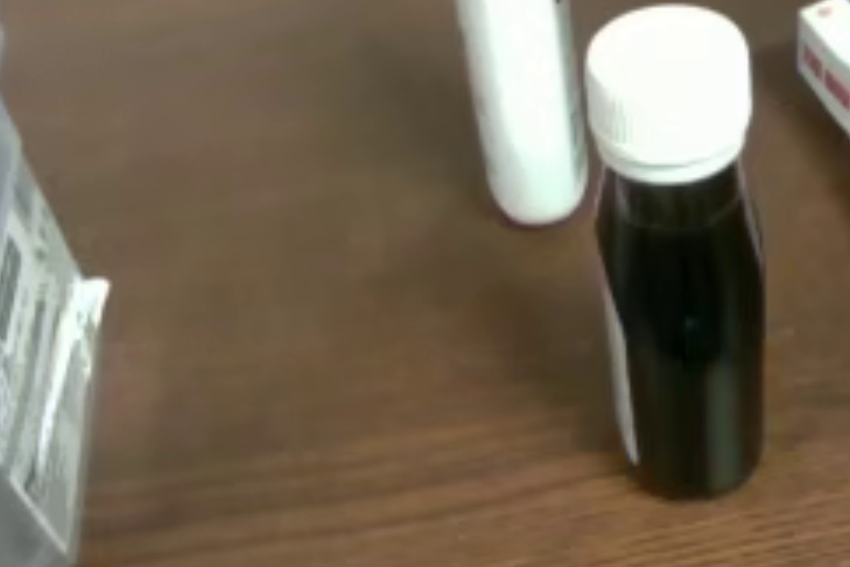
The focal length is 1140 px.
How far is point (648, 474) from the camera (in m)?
0.267
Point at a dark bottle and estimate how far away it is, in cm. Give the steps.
Pixel: (666, 57)
Opposite edges: (603, 257), (760, 246)
Apparent size = √((760 − 603)² + (257 − 246)²) = 157 px
True size ≈ 3.1 cm
Distance = focal length × true size ÷ apparent size = 1140 × 3.1 ÷ 157 = 22.5 cm
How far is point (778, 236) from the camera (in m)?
0.331
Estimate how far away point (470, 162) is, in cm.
37.2
